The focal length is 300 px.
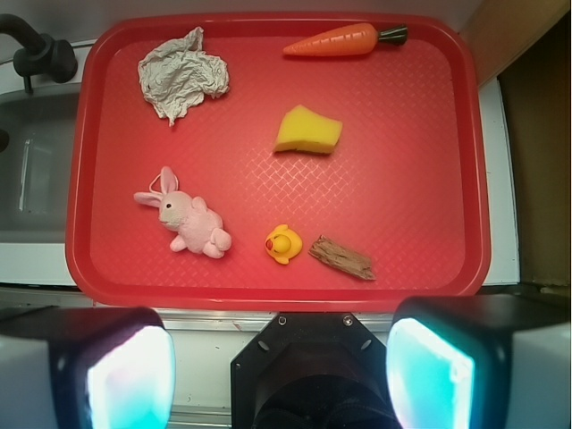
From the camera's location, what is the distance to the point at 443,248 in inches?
11.86

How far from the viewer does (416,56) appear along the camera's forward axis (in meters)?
0.32

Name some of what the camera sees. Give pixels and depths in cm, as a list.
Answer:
- yellow duck (283, 243): 28.7 cm
- yellow sponge wedge (308, 130): 29.2 cm
- carrot (344, 40): 30.5 cm
- red tray (411, 222): 30.4 cm
- pink bunny (187, 217): 28.3 cm
- crumpled paper (181, 80): 31.6 cm

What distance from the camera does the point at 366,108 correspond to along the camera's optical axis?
0.32 m

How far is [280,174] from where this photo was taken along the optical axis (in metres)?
0.31

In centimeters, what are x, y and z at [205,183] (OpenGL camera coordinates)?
(-7.0, 3.7, -31.2)

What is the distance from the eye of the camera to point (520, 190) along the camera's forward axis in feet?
0.99

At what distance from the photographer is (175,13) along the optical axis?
1.035 ft

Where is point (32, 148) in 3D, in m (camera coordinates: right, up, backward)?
(-0.287, 0.084, -0.332)

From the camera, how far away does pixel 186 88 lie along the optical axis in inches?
12.48

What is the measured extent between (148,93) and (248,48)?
121 millimetres

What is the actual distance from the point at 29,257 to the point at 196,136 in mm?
240

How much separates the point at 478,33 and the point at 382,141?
0.16 m

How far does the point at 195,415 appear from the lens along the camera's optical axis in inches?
11.53

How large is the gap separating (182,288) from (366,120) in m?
0.26
